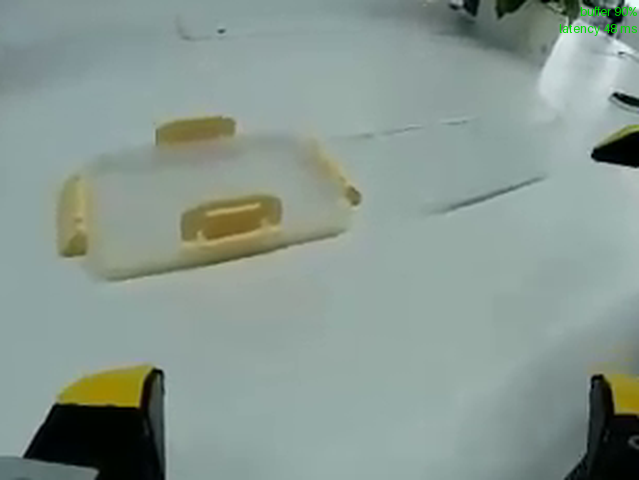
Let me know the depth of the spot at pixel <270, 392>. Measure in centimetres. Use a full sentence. Along the camera's viewing axis, the spot at pixel <270, 392> is 20.3 cm out.
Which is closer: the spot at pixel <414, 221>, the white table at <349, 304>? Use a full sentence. Weighing the spot at pixel <414, 221> against the white table at <349, 304> for camera distance, the nearer is the white table at <349, 304>.
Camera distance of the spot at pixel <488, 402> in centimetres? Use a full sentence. The camera is separated from the spot at pixel <488, 402> by 21.2 cm.
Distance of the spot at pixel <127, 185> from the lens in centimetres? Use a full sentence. In this image, the depth of the spot at pixel <127, 185> is roughly 28.6 cm.
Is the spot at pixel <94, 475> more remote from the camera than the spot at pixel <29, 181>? No.
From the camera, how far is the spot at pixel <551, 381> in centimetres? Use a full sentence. From where the picture was taken, the spot at pixel <551, 381> is about 22.4 cm away.
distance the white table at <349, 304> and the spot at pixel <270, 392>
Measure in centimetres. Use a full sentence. The distance separating the white table at <349, 304> and the spot at pixel <270, 392> is roughly 7.2 cm.
